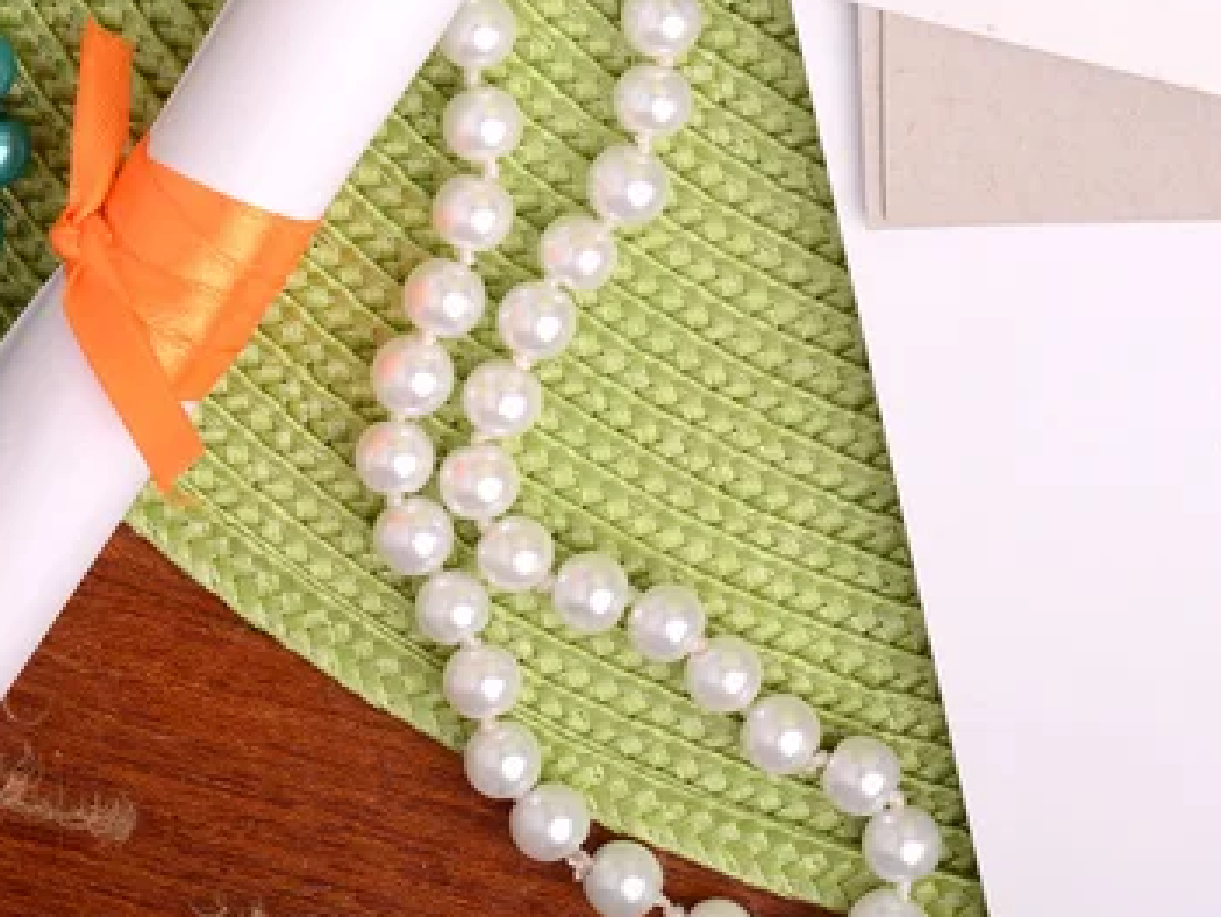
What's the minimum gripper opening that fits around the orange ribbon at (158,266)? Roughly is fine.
3 centimeters.

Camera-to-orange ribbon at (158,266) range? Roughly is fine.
42 centimeters.

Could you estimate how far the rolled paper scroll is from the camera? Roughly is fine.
42 centimeters.

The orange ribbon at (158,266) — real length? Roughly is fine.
5 centimeters.

